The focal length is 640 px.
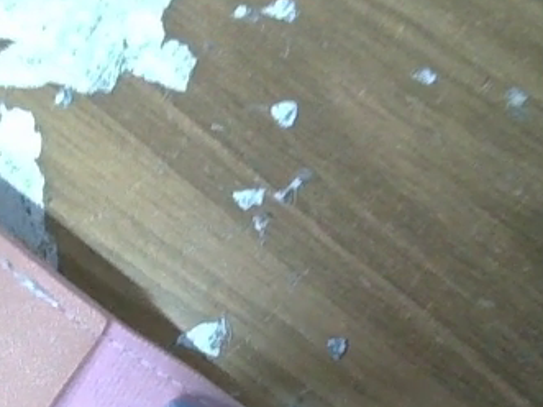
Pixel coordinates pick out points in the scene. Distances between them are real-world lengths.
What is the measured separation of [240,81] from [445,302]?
0.052m

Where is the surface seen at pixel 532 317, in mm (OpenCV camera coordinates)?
(43, 19, 103)

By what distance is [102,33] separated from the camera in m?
0.122

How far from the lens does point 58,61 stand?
0.123 metres

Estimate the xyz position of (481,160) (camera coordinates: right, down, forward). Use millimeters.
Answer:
(35, -7, 107)

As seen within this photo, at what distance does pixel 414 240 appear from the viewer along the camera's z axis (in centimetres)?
10.8

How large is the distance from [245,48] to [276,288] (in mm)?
42

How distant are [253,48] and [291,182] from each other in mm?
25

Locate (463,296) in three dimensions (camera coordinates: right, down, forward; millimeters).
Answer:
(32, 16, 106)

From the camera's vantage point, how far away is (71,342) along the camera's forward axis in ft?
0.392

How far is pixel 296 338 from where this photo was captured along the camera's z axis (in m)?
0.111

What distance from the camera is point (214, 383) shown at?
0.373 feet

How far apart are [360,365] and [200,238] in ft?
0.118

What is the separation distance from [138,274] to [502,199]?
6.5cm

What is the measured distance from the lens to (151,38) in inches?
4.72

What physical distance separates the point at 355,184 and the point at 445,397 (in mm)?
39

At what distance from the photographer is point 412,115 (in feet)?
0.359

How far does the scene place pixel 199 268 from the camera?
0.379ft

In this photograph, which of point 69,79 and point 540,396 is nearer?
point 540,396

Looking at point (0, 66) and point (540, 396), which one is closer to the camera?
point (540, 396)
